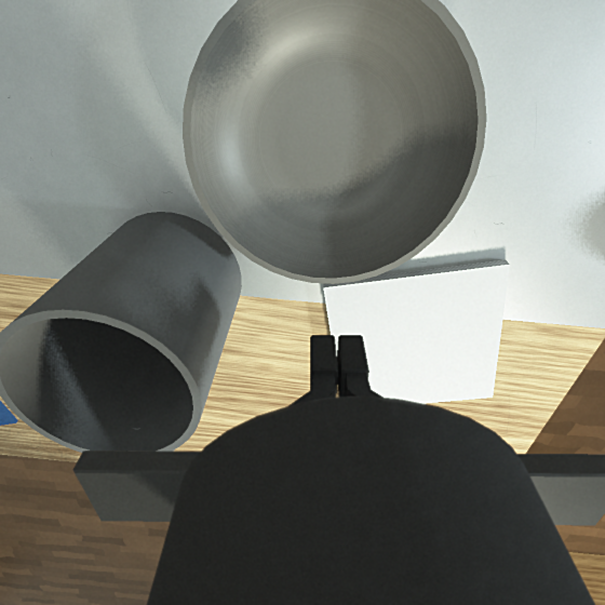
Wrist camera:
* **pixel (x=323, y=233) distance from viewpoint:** 18.7 centimeters
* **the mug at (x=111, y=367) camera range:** 18.8 centimeters
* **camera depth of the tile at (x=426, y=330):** 21.9 centimeters
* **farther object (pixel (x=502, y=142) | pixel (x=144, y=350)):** Pixel (x=144, y=350)
